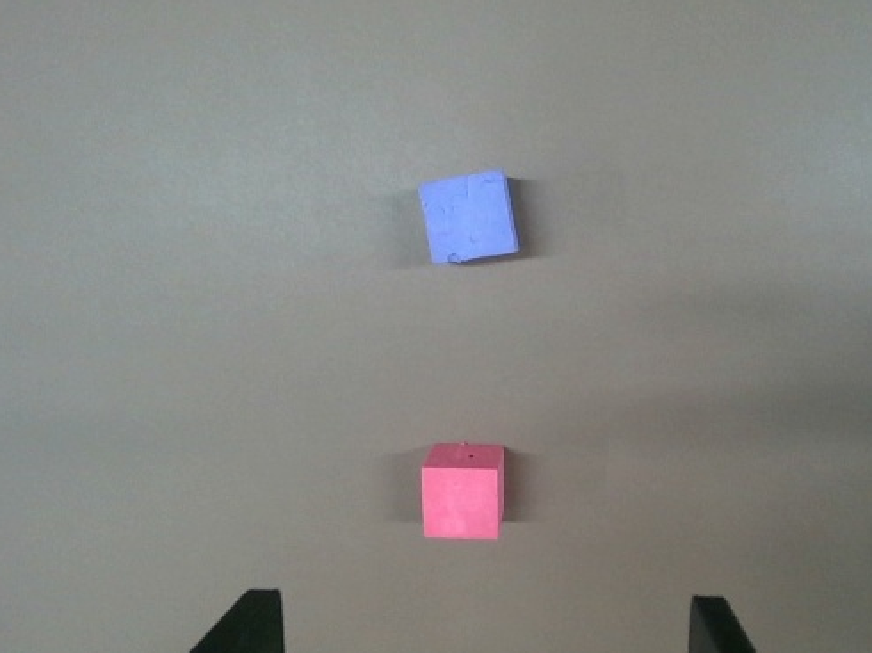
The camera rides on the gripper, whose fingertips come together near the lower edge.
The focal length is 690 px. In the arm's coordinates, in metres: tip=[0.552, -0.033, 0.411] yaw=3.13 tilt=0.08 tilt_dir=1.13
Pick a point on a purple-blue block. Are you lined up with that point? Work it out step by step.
Purple-blue block: at (467, 210)
Where the gripper would land: (534, 369)
Error right in the image ~ -0.043 m
Error up in the image ~ 0.127 m
Image right, in the arm's axes = (cos(yaw), sin(yaw)) = (cos(3.13), sin(3.13)) = (-1.000, 0.012)
Image up, in the arm's axes = (-sin(yaw), cos(yaw)) = (-0.012, -1.000)
Move = error right * image right + error up * image up = -0.043 * (-1.000, 0.012) + 0.127 * (-0.012, -1.000) = (0.041, -0.128) m
Target = tip + move = (0.552, -0.033) + (0.041, -0.128) = (0.593, -0.161) m
Distance to move = sqrt(0.041**2 + (-0.128)**2) = 0.134 m
Lined up (within 0.02 m)? 0.134 >= 0.02, so no
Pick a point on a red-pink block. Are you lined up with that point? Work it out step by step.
Red-pink block: at (463, 474)
Where the gripper would land: (534, 369)
Error right in the image ~ -0.054 m
Error up in the image ~ -0.073 m
Image right, in the arm's axes = (cos(yaw), sin(yaw)) = (cos(3.13), sin(3.13)) = (-1.000, 0.012)
Image up, in the arm's axes = (-sin(yaw), cos(yaw)) = (-0.012, -1.000)
Move = error right * image right + error up * image up = -0.054 * (-1.000, 0.012) + (-0.073) * (-0.012, -1.000) = (0.055, 0.072) m
Target = tip + move = (0.552, -0.033) + (0.055, 0.072) = (0.607, 0.039) m
Distance to move = sqrt(0.055**2 + 0.072**2) = 0.091 m
Lined up (within 0.02 m)? 0.091 >= 0.02, so no
